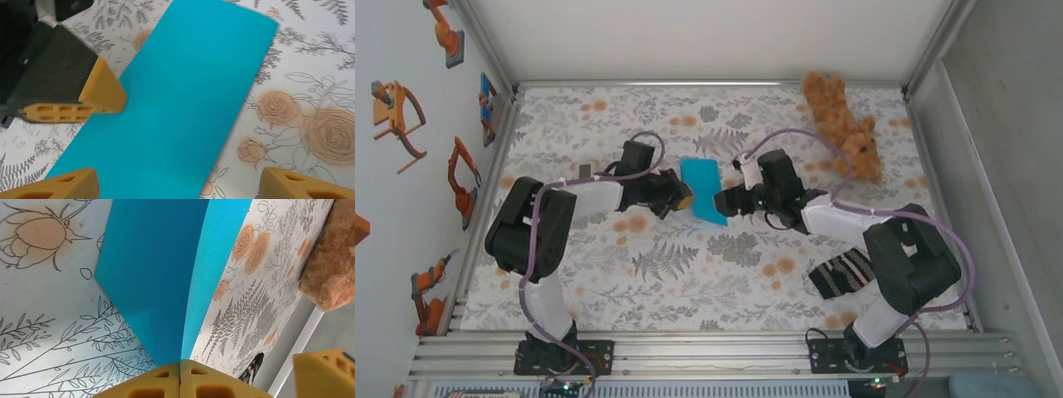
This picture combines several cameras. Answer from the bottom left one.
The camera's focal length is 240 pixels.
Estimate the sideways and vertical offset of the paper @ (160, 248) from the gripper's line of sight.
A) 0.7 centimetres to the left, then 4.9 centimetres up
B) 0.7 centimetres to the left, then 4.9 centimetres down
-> A)
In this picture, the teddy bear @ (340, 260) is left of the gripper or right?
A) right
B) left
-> A)
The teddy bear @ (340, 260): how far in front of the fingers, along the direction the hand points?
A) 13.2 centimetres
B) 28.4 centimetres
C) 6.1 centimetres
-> B)
